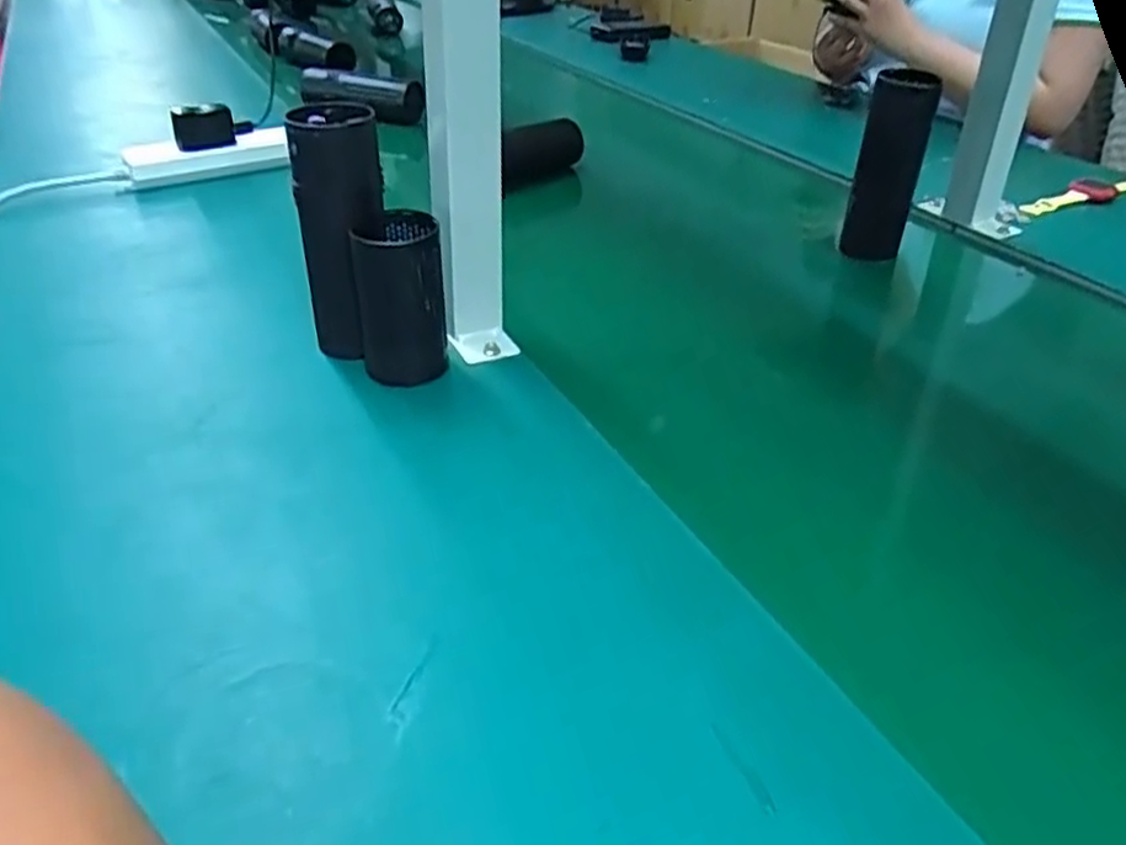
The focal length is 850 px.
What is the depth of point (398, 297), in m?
0.523
